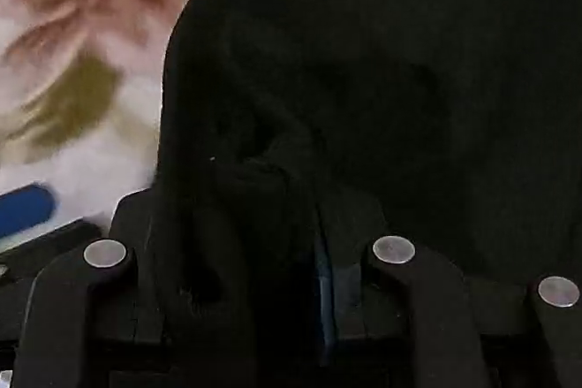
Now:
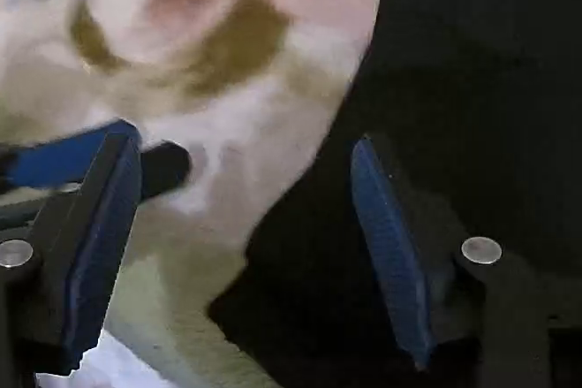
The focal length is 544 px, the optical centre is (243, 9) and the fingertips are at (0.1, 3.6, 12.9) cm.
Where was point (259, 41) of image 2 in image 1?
[95, 94]
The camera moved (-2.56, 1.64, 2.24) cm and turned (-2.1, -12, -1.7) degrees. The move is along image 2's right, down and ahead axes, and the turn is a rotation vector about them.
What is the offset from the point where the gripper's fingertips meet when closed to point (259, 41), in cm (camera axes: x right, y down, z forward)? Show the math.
In image 1: (95, 94)
Lens distortion: too large to triangulate
Depth: about 24.6 cm
Right of the camera = (x - centre x) * depth / focal length = (259 - 243) * 24.6 / 544 = 0.7 cm
Down from the camera = (y - centre y) * depth / focal length = (41 - 9) * 24.6 / 544 = 1.4 cm
Offset = (right, down, depth) - fingertips = (0.7, 1.4, 24.6) - (0.1, 3.6, 12.9) = (0.6, -2.2, 11.7) cm
Between the fingers? no
